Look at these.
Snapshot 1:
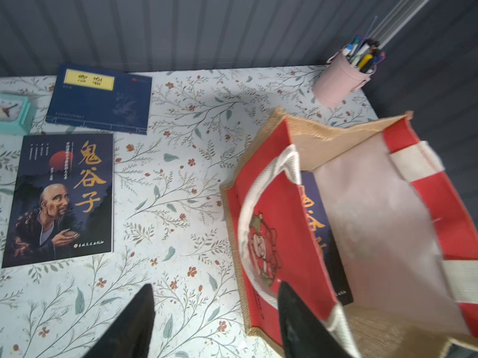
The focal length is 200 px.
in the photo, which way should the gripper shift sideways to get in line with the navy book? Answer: left
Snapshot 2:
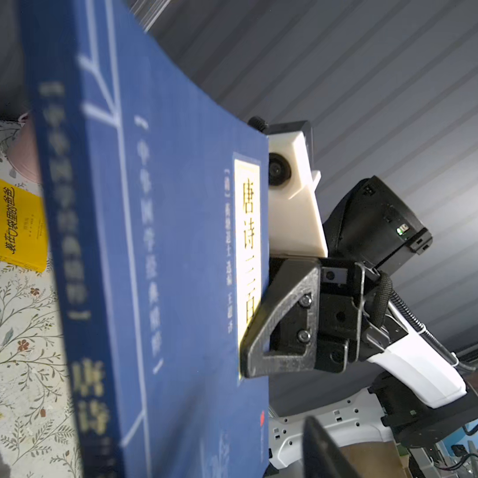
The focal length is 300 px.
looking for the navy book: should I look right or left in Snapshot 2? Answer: left
